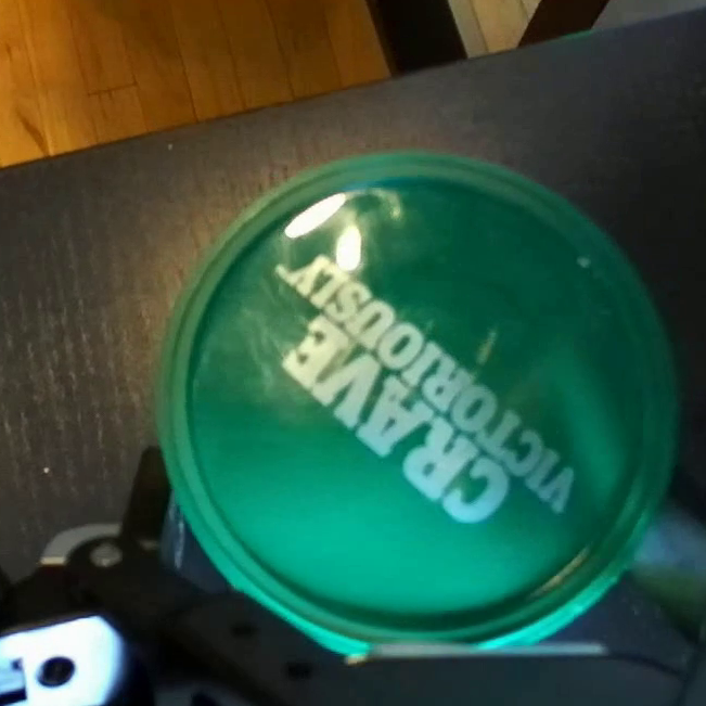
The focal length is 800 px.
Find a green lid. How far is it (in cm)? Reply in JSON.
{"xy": [420, 401], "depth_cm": 13.5}
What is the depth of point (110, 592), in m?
0.107
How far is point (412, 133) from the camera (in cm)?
20.9
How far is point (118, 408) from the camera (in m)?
0.198
